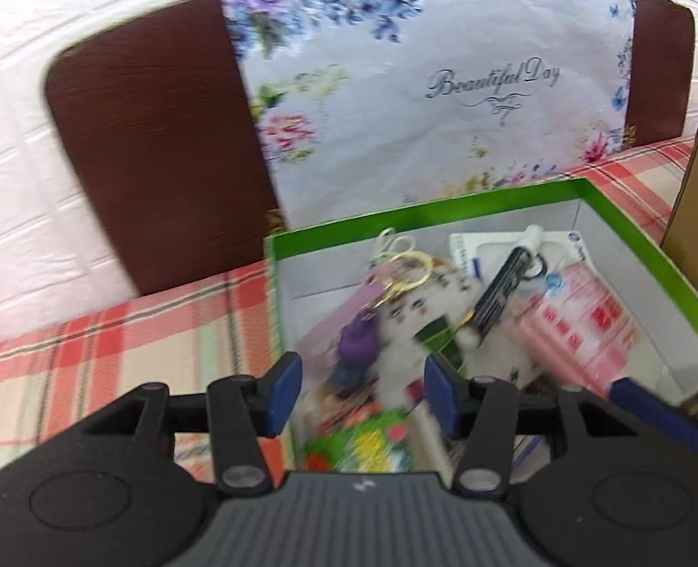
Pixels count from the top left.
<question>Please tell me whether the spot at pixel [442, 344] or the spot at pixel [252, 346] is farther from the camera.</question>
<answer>the spot at pixel [252, 346]</answer>
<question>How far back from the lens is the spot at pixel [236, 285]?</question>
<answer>approx. 13.9 inches</answer>
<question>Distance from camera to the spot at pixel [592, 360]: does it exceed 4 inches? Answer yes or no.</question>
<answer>yes</answer>
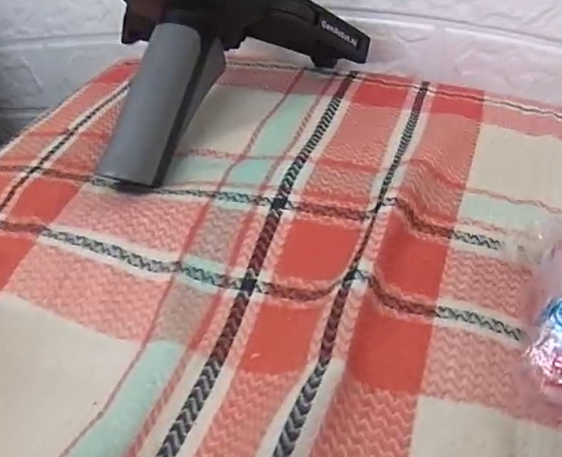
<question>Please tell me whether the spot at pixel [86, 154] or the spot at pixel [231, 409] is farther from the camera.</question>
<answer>the spot at pixel [86, 154]</answer>
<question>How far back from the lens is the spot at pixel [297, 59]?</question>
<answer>approx. 16.3 inches</answer>
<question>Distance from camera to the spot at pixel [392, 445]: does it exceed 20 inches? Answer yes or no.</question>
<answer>no</answer>
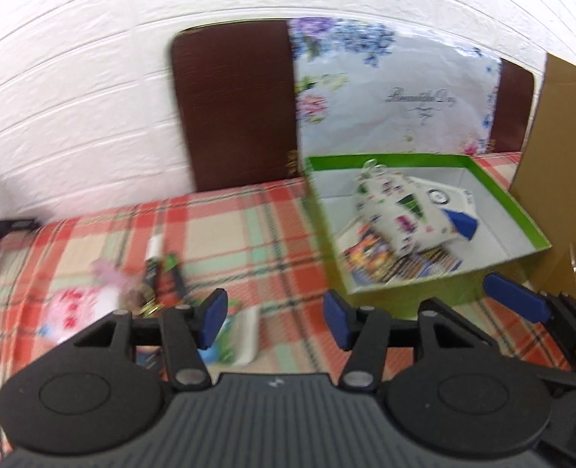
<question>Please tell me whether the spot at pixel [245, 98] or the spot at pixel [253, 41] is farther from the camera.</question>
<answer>the spot at pixel [245, 98]</answer>
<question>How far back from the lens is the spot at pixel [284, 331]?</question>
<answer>approx. 9.7 inches</answer>
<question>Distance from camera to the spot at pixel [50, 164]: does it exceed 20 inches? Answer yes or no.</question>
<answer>no</answer>
